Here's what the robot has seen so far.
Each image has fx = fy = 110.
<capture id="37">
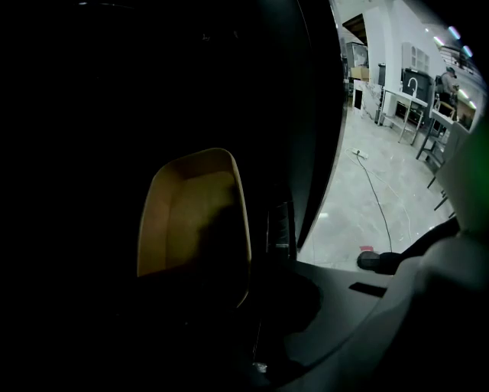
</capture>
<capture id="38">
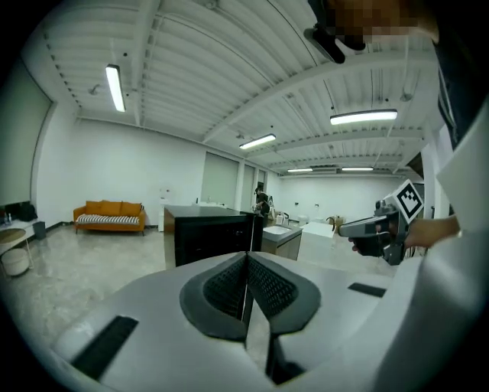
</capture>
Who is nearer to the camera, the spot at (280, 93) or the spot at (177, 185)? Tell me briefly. The spot at (280, 93) is closer to the camera.
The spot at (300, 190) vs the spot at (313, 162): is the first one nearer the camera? no
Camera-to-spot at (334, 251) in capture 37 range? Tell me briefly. Its depth is about 0.627 m.
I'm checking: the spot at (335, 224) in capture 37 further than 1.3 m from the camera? no
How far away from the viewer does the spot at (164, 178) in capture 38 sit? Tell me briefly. I'd say 2.854 m.
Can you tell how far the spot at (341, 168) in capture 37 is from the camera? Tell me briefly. That's 1.007 m.
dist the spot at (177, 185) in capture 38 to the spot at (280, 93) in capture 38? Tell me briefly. That's roughly 3.341 m.
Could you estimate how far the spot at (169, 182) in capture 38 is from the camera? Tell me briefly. Around 2.964 m.
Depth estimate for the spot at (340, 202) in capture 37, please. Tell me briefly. It's about 0.807 m away.
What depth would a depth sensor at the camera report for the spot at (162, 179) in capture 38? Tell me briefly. It's 2.809 m away.
